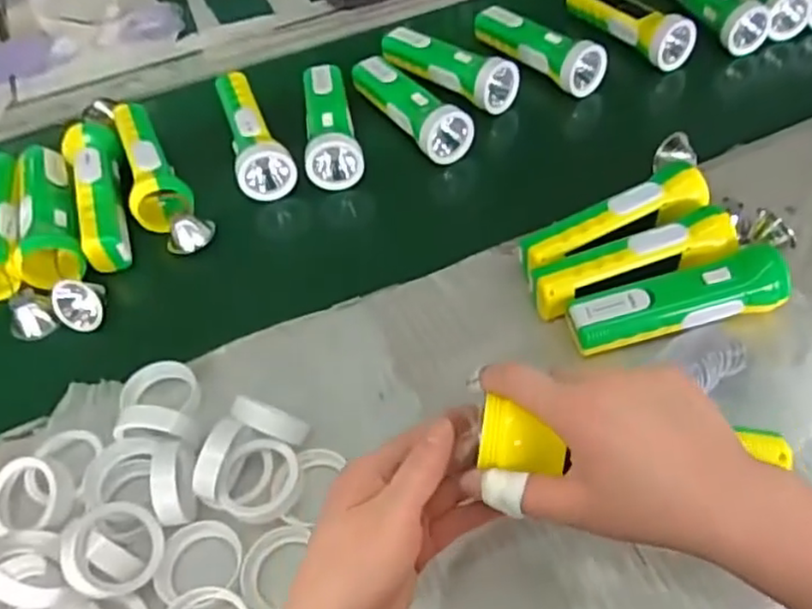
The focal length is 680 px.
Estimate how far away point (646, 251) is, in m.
0.513
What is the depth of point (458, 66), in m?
0.705
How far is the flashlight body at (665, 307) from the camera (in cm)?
51.3
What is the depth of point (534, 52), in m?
0.718
